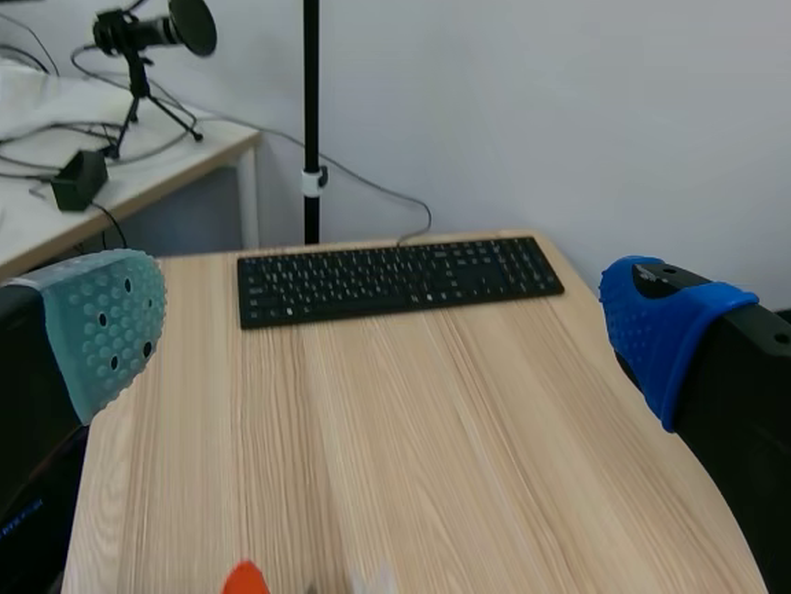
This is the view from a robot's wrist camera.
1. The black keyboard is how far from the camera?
Roughly 68.3 centimeters from the viewpoint.
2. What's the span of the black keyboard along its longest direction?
Estimated 40.7 centimeters.
